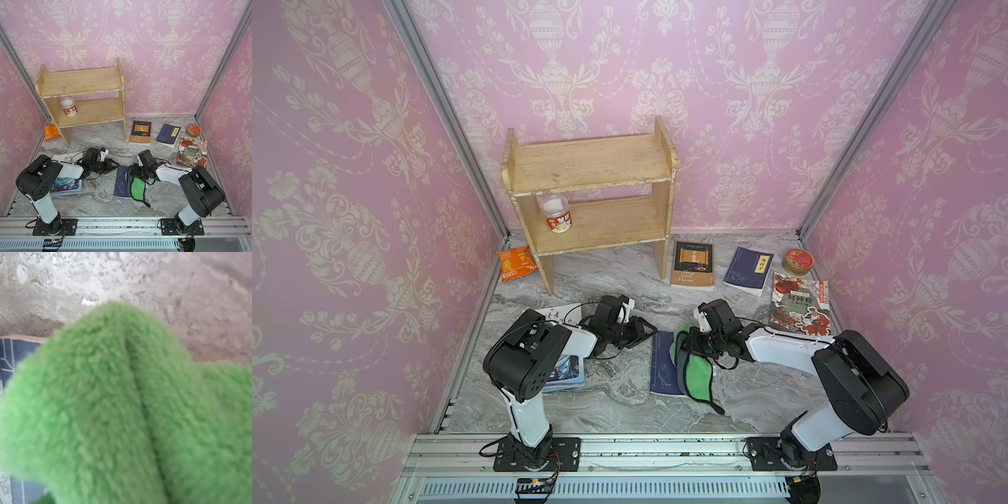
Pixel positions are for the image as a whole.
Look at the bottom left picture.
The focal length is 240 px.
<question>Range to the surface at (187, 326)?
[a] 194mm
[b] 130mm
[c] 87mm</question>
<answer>c</answer>
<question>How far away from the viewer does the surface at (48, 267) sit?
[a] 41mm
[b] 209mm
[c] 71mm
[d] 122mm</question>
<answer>d</answer>
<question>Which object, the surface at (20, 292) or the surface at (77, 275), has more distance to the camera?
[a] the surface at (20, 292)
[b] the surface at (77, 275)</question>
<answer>a</answer>
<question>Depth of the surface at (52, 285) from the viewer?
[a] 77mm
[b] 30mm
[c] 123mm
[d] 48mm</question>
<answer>c</answer>
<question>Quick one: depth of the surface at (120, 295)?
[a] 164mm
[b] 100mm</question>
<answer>b</answer>
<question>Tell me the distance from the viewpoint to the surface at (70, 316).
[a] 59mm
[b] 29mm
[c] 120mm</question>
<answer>c</answer>
